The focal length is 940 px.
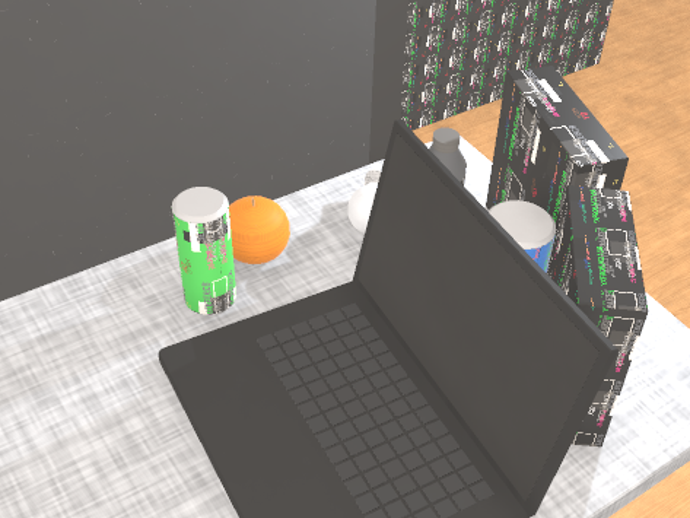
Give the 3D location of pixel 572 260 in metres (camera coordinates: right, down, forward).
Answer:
(0.196, 0.001, 0.798)

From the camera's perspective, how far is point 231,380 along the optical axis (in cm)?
91.8

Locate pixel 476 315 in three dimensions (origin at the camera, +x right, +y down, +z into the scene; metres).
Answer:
(0.117, 0.051, 0.831)

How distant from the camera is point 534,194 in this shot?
0.99 metres

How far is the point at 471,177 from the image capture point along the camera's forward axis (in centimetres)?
117.3

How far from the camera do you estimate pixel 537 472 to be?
0.79 meters

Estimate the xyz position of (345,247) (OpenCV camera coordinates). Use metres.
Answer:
(0.001, -0.013, 1.075)

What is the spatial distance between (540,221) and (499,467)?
0.26 metres

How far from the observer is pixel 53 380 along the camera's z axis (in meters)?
0.93

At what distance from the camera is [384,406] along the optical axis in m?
0.90

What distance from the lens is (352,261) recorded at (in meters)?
1.06

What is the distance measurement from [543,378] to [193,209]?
36.9 cm

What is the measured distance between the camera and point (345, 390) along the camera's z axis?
908 millimetres

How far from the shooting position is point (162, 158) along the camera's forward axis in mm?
1284

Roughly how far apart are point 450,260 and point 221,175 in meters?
0.58

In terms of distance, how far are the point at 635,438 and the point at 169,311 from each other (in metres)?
0.49
